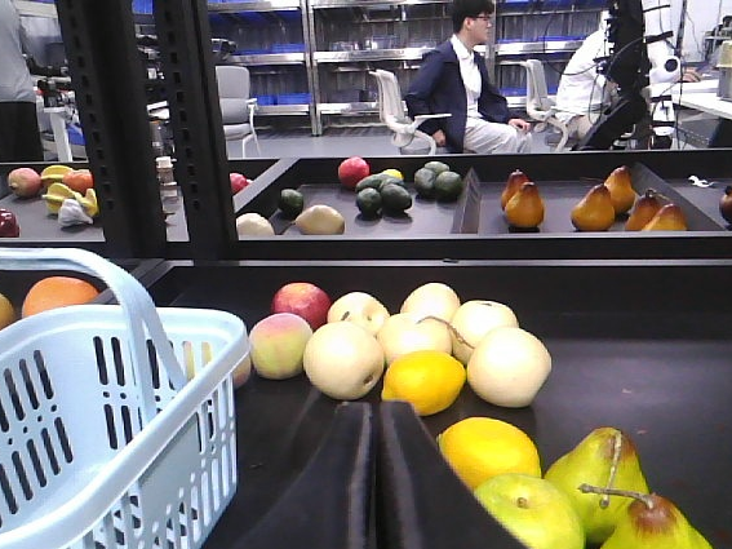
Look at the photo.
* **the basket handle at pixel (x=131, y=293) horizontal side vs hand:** left
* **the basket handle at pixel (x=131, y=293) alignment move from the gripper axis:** left: 134 mm, down: 62 mm
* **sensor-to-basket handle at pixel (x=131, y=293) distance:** 366 mm
